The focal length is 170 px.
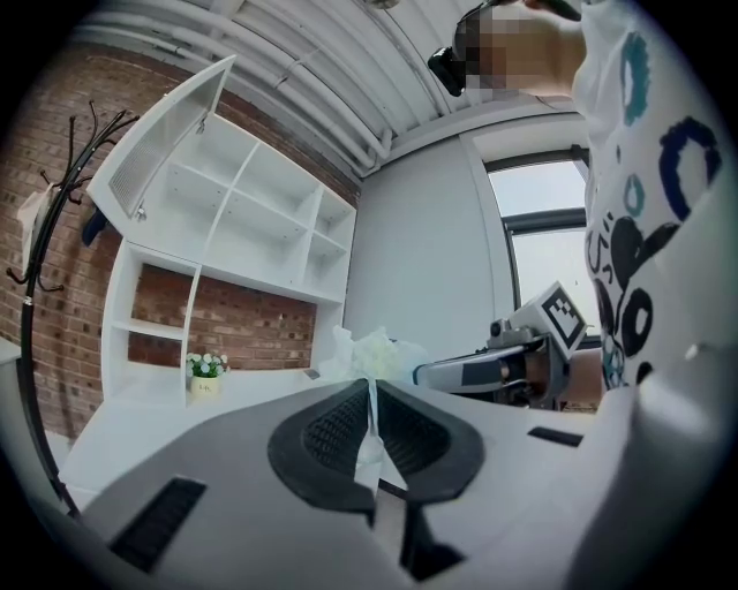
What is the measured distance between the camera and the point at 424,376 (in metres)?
0.14

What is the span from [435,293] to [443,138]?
4.810 feet

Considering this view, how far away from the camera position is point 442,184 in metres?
1.13

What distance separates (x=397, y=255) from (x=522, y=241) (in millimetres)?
937

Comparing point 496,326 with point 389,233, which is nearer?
point 496,326

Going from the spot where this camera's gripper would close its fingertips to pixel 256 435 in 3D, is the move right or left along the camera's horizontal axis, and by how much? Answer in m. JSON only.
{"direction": "left", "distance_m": 0.044}

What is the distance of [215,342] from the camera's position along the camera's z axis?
0.68m

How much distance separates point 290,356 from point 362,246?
1027mm

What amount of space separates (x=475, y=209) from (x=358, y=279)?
3.252 ft

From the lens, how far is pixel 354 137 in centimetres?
120.1

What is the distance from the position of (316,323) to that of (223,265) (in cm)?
67.7

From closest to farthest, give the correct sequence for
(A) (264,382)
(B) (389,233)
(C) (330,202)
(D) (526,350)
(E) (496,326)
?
(D) (526,350)
(E) (496,326)
(A) (264,382)
(C) (330,202)
(B) (389,233)

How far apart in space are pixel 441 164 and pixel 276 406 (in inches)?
66.64

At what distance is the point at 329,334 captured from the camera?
100.5 cm

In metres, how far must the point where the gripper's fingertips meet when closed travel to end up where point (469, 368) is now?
0.08

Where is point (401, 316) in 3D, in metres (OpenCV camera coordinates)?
(0.210, 0.141, 1.100)

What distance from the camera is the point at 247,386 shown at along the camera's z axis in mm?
720

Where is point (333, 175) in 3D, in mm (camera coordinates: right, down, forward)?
(-325, -1097, 1407)

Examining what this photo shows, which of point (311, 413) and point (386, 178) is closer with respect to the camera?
point (311, 413)

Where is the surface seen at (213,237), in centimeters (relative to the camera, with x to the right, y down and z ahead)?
(-75.0, -27.4, 65.5)

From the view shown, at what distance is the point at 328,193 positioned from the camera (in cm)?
95.8

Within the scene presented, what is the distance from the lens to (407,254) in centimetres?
117.6

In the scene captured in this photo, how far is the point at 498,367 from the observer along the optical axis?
12.0cm

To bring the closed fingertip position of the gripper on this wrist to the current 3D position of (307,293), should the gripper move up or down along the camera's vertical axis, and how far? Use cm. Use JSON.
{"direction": "up", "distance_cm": 5.9}

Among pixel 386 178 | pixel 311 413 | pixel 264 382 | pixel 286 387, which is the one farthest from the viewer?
pixel 386 178

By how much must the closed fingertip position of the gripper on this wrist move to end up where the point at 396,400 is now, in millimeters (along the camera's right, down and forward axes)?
(6, 3, -27)
